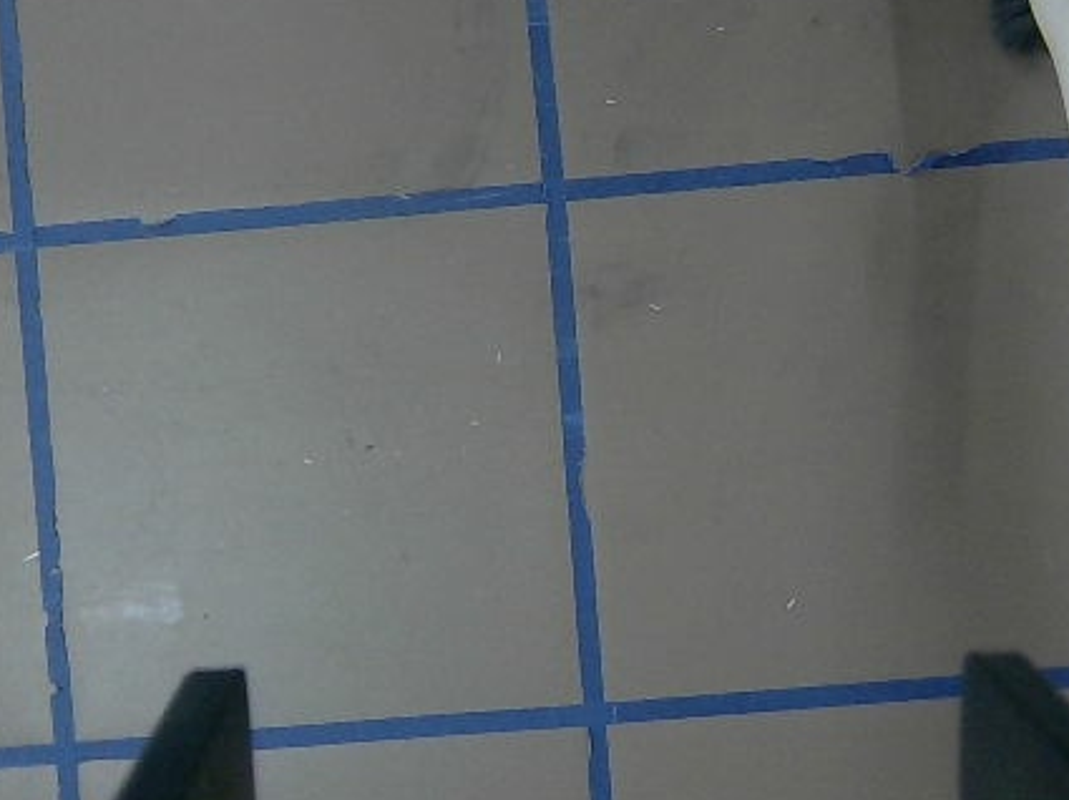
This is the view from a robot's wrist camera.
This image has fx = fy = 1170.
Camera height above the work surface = 529 mm.
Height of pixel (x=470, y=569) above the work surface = 0 mm.
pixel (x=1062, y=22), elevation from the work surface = 54 mm.
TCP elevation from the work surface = 369 mm.
